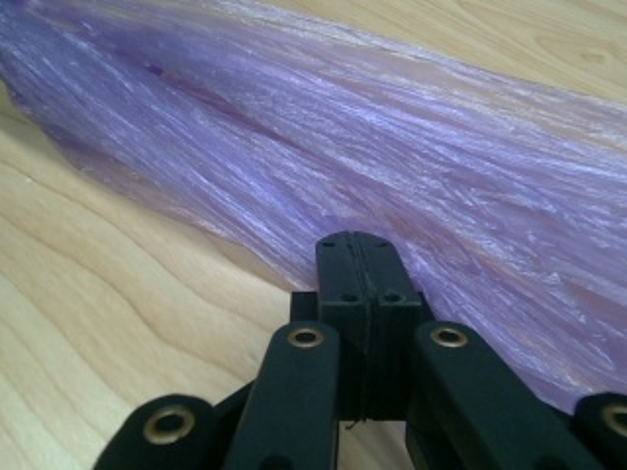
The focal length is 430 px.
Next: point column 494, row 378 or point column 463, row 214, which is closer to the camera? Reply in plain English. The nearer one is point column 494, row 378.
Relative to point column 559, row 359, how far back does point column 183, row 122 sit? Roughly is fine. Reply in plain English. Point column 183, row 122 sits 4 centimeters further back.
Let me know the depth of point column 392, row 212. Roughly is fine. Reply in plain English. The camera is 11 centimeters from point column 392, row 212.
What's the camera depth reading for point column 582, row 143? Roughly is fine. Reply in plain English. Looks like 15 centimeters.
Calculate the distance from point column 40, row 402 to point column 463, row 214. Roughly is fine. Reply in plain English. It's about 11 centimeters.
